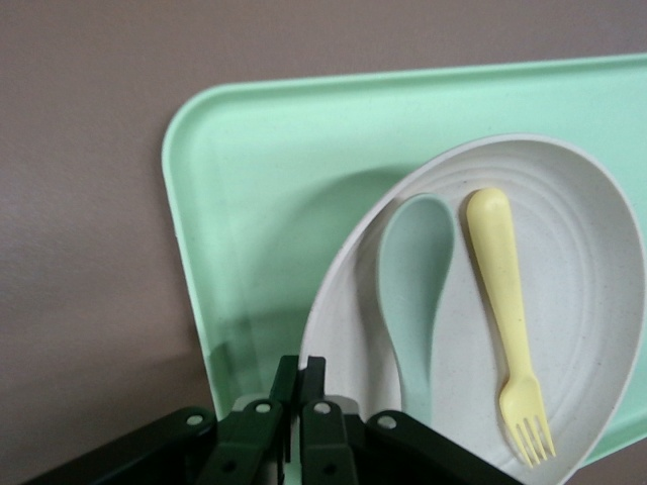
The tray at pixel (273,182) is how far from the camera? A rough figure will do. Answer: 19 cm
which of point (40,448) and the plate at pixel (586,303) does the camera see from farther away Answer: the plate at pixel (586,303)
From where this photo was taken, how far away is point (22,185)? A rough figure will do. Answer: 16 cm
How far into the scene is point (304,274), counting from the camera? A rough figure will do. Answer: 20 cm
